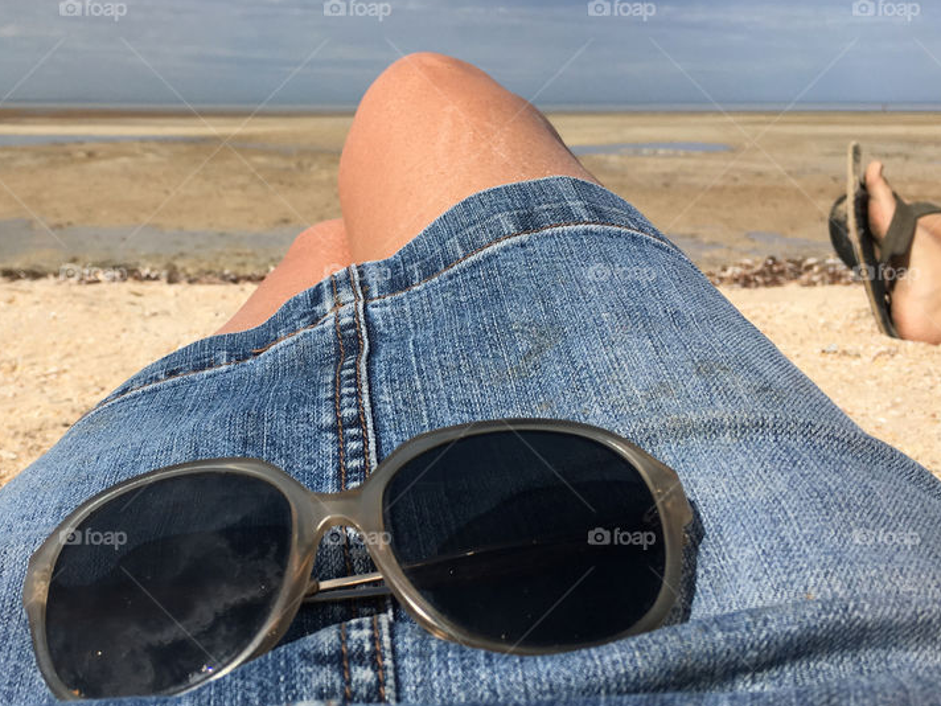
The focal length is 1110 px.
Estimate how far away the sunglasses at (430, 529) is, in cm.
22.8
